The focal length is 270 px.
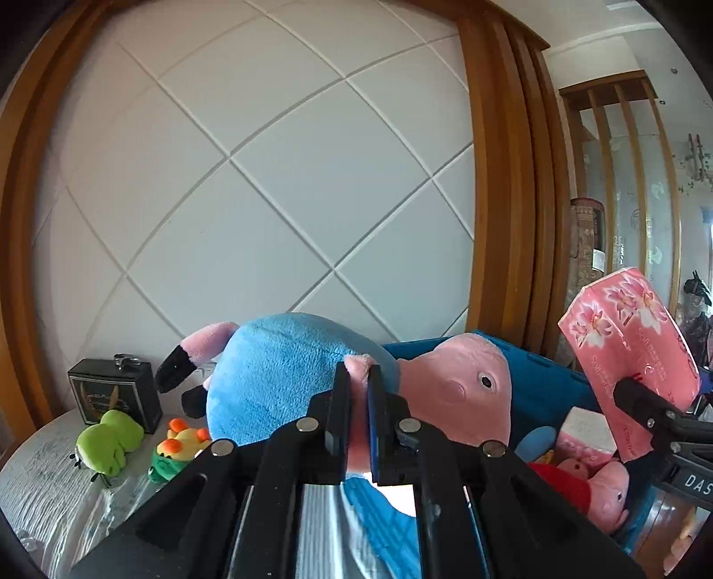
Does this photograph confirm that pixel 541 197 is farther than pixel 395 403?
Yes

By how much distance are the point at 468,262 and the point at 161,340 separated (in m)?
0.99

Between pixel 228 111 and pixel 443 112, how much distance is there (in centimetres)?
69.1

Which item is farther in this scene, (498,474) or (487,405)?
(487,405)

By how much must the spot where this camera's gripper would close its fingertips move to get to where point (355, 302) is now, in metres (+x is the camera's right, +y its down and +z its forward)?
(-0.001, -0.031, 0.649)

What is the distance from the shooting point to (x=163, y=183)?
21.51 inches

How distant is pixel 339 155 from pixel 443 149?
361mm

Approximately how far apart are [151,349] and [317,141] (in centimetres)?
75.0

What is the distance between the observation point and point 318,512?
42.0 cm

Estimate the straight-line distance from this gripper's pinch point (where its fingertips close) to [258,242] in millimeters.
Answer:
619

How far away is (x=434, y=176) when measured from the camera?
78.1cm

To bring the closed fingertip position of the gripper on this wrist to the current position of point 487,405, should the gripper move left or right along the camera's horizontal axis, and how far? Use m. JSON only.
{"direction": "right", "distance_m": 0.069}

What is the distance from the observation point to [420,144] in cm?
74.6

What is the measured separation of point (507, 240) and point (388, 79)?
0.66 meters

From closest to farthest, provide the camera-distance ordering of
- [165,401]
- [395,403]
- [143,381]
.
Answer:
[395,403] < [143,381] < [165,401]

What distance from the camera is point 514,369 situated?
20.76 inches

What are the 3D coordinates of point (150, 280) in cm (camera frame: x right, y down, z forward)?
(-55.2, -5.5, 58.5)

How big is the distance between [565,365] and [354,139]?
4.000 ft

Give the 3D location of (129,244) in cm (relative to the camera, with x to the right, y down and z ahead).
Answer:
(-61.7, -15.3, 54.3)

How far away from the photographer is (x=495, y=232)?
2.467 ft

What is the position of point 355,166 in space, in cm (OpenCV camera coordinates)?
(0.0, -37.8, 70.3)

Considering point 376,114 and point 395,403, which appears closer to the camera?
point 395,403

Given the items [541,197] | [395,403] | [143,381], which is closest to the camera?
[395,403]

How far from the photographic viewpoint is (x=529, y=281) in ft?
2.58

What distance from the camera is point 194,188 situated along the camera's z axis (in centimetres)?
58.2

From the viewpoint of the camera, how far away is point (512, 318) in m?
0.80

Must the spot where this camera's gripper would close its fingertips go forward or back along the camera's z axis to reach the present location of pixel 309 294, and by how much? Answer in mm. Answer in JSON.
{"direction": "forward", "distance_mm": 603}
